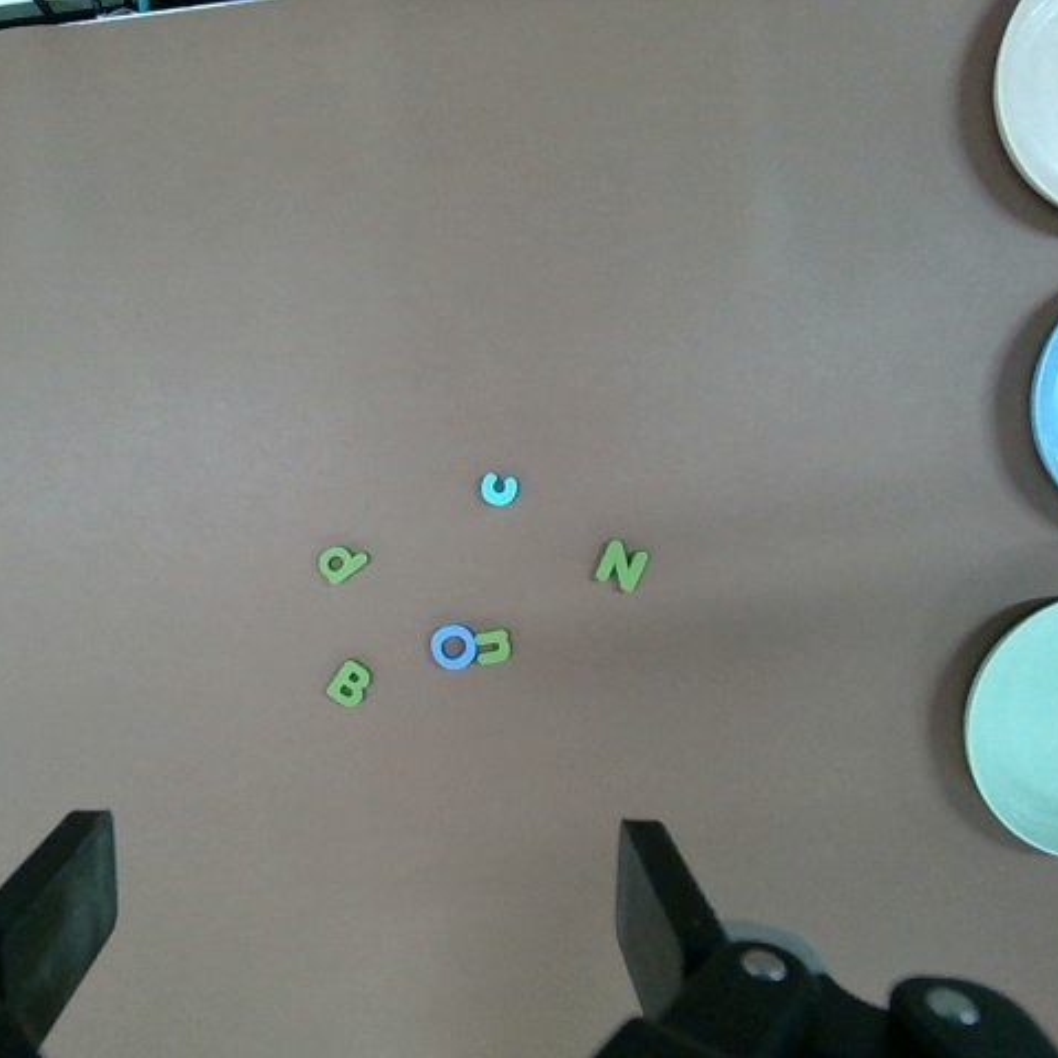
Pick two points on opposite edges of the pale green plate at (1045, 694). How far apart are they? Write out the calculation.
Physical size ~ 17.5 cm
Edges: (1043, 610), (1043, 849)
Apparent size = 849 - 610 = 239 px
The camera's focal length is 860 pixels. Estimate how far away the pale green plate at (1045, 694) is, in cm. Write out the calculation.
Depth = focal length * physical size / apparent size = 860 * 17.5 / 239 = 63.0 cm
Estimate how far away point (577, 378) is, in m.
0.620
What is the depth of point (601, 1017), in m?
0.654
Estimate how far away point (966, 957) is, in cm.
65.2
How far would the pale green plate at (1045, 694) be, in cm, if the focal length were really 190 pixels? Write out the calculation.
Depth = focal length * physical size / apparent size = 190 * 17.5 / 239 = 13.9 cm
